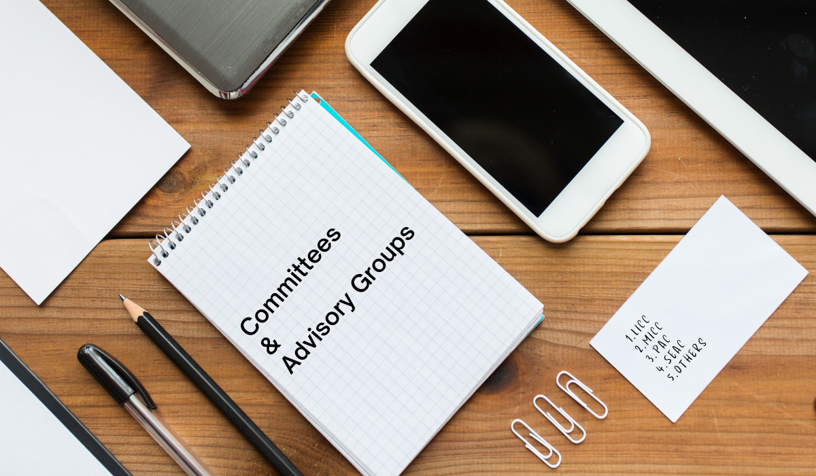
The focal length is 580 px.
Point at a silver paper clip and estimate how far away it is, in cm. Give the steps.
Location: (539, 440)
Endpoints: (513, 420), (558, 464)
Size in the image = sqrt((558 - 513)^2 + (464 - 420)^2) = 63 px
True size ≈ 2.9 cm
Distance = focal length * true size / size in the image = 580 * 2.9 / 63 = 26.7 cm
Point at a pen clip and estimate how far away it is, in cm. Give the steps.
Location: (118, 371)
Endpoints: (82, 345), (158, 406)
Size in the image = sqrt((158 - 82)^2 + (406 - 345)^2) = 97 px
True size ≈ 4.4 cm
Distance = focal length * true size / size in the image = 580 * 4.4 / 97 = 26.3 cm
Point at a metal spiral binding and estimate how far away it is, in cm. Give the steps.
Location: (221, 184)
Endpoints: (154, 263), (306, 94)
Size in the image = sqrt((306 - 154)^2 + (263 - 94)^2) = 227 px
True size ≈ 10.3 cm
Distance = focal length * true size / size in the image = 580 * 10.3 / 227 = 26.3 cm
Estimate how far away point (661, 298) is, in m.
0.269
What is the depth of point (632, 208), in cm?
27.6
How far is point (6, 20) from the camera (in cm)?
27.5
